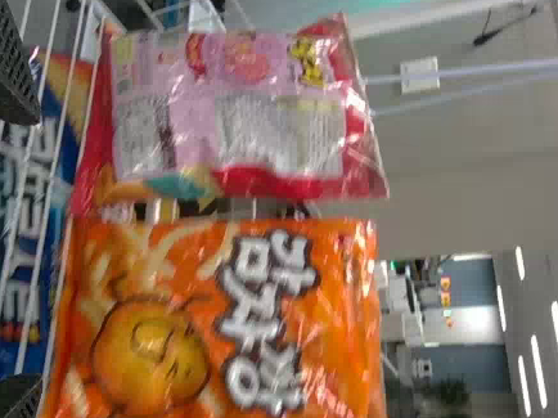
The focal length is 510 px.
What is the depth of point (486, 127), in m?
1.484
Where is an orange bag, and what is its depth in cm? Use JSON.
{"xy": [219, 326], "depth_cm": 32.1}
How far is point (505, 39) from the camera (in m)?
1.562
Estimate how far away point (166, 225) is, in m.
0.345
